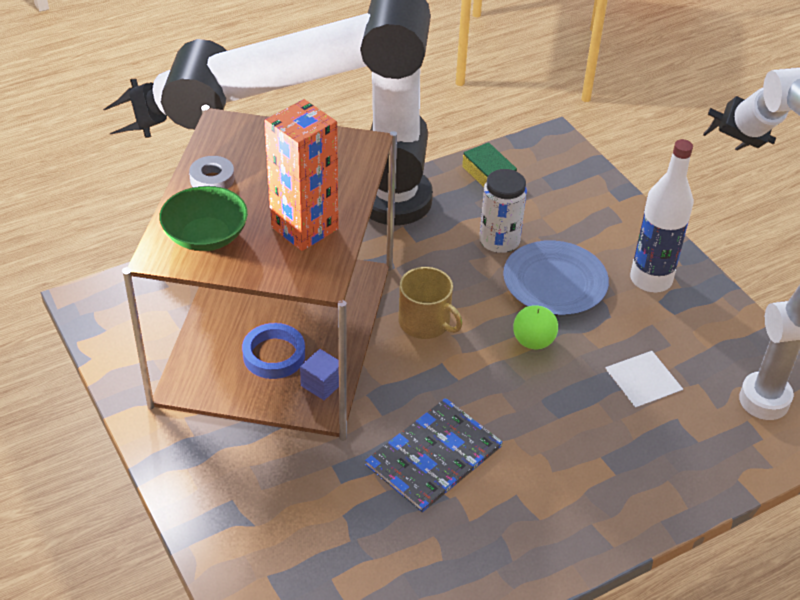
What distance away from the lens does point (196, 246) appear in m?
1.75

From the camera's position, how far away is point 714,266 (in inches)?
88.41

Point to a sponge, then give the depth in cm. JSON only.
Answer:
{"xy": [484, 162], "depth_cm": 237.5}

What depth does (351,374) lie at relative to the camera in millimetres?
2027

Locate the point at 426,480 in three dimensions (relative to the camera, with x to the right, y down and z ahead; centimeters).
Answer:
(4.0, 27.4, 188.2)

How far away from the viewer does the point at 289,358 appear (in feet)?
6.61

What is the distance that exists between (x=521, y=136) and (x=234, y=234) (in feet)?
2.97

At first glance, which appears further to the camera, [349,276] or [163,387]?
[163,387]

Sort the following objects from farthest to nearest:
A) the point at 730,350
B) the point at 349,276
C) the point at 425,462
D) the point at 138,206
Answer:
the point at 138,206 → the point at 730,350 → the point at 425,462 → the point at 349,276

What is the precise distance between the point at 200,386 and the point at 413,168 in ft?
1.80

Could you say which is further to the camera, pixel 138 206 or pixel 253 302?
pixel 138 206

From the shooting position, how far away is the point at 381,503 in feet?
6.12

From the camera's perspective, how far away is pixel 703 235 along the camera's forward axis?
3296mm

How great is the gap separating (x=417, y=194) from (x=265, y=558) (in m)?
0.80

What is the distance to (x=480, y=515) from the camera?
1.85 m

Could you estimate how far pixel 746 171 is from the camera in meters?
3.49

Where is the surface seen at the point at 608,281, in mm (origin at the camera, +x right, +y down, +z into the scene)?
(368, -33, 2187)

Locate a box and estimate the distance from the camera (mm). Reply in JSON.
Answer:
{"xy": [302, 173], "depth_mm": 1702}

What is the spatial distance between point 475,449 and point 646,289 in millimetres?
487
